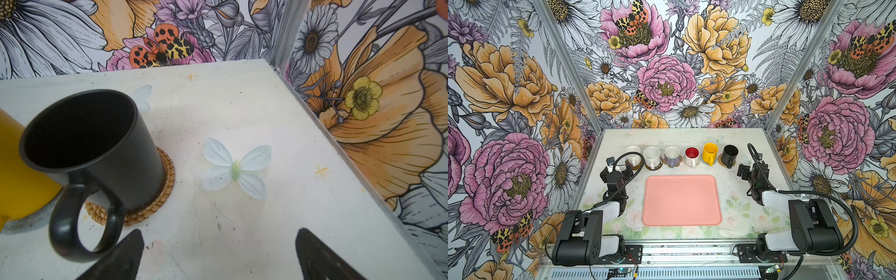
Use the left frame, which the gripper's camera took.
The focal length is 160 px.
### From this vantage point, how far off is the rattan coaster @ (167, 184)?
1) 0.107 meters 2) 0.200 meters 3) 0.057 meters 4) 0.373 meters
2)

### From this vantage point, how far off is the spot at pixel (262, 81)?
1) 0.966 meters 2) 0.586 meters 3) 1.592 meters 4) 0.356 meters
4)

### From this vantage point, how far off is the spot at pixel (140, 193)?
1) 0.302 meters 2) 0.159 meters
2)

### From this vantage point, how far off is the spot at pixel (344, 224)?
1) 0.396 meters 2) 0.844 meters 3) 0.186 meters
3)

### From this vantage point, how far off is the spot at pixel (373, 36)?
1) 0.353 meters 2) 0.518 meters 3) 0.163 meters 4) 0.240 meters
4)

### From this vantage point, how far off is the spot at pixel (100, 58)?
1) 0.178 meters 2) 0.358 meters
2)

